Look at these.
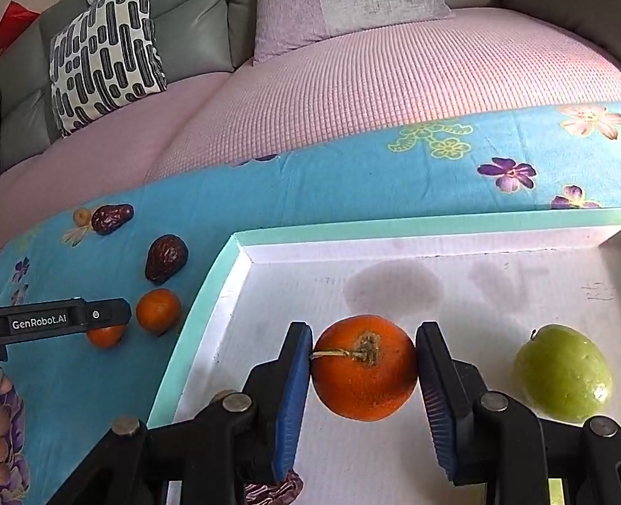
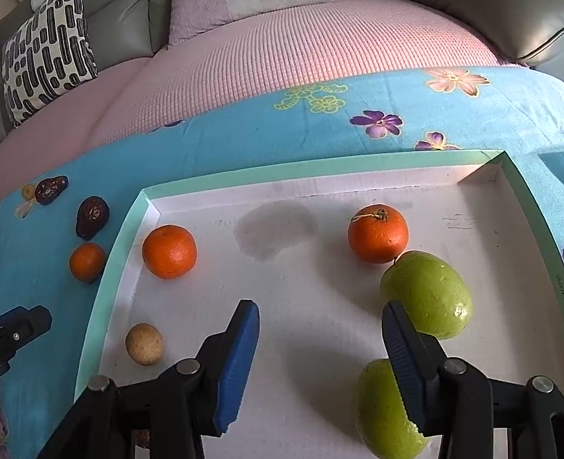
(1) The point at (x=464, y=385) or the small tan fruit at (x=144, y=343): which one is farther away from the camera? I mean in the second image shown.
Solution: The small tan fruit at (x=144, y=343).
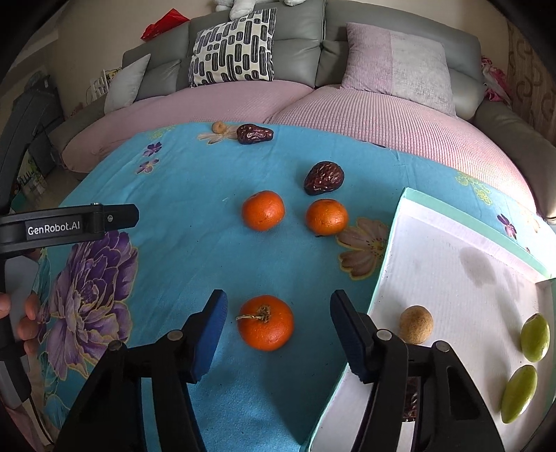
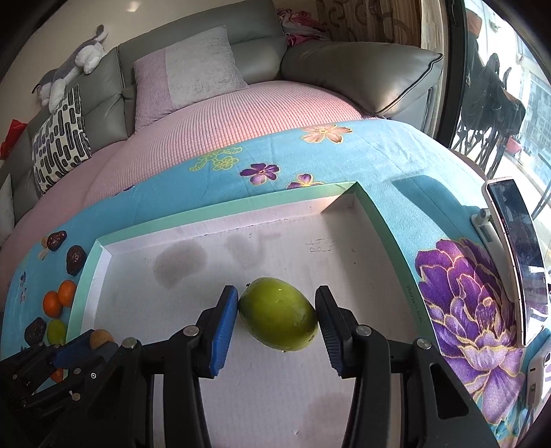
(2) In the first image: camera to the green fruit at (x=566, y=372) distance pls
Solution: 12.1 cm.
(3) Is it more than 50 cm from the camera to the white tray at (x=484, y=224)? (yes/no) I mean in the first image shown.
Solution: No.
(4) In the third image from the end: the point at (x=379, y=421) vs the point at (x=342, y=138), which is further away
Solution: The point at (x=342, y=138).
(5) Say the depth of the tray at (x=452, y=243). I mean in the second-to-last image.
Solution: 16.4 cm.
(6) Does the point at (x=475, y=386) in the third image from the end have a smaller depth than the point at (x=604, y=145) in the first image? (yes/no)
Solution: Yes.
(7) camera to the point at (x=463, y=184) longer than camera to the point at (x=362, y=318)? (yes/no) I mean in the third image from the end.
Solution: Yes.
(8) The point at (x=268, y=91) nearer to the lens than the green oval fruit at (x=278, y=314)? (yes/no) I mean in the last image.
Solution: No.
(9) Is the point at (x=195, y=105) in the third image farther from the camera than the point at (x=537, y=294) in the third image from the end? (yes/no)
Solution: Yes.
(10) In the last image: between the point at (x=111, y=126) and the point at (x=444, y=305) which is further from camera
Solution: The point at (x=111, y=126).
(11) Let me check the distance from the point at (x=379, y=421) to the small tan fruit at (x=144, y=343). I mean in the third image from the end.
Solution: 13.7 cm.
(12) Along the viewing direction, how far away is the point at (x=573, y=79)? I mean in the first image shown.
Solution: 34.3 cm.
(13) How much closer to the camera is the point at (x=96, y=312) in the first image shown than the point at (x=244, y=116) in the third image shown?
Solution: 22.1 cm.
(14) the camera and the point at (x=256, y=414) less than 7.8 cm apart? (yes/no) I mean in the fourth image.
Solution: No.
